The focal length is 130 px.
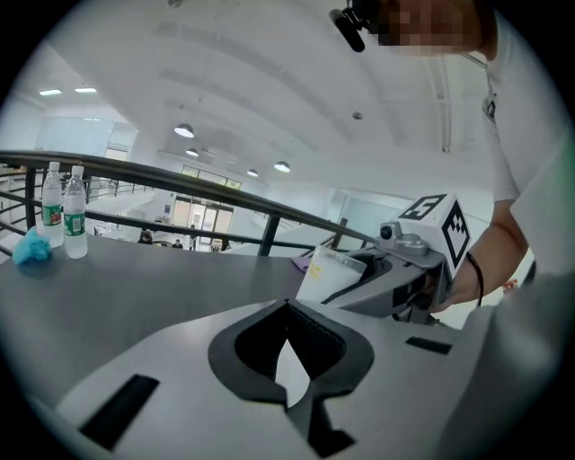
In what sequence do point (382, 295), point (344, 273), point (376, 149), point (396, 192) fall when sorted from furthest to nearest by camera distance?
point (376, 149)
point (396, 192)
point (344, 273)
point (382, 295)

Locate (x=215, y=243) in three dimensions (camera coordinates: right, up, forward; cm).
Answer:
(-366.5, -61.7, 638.9)

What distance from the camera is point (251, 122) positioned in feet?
12.37

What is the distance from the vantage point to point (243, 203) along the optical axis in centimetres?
62.3

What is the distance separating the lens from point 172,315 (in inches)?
7.57

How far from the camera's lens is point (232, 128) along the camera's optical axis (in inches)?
163.50

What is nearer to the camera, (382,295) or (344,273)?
(382,295)

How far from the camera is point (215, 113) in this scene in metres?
3.42

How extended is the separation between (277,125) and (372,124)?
283.2 cm

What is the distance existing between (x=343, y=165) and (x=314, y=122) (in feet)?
5.17

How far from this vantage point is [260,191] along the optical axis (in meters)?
6.61

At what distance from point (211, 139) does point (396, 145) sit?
6.74 m

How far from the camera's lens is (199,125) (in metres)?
3.90

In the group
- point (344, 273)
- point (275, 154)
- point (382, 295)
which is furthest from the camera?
point (275, 154)

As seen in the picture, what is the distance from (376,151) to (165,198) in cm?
895.2

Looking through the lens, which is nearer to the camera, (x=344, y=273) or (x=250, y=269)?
(x=344, y=273)

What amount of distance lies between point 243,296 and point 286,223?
17.548 ft

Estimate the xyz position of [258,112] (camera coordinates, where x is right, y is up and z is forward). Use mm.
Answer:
(-885, 3585, 3297)

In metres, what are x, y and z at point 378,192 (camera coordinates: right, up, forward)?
(2.333, 0.981, 3.033)

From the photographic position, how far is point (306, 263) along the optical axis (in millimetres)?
668

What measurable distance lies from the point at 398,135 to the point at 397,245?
4168 mm

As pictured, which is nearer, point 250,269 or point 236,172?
point 250,269

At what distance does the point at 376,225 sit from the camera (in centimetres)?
458.3
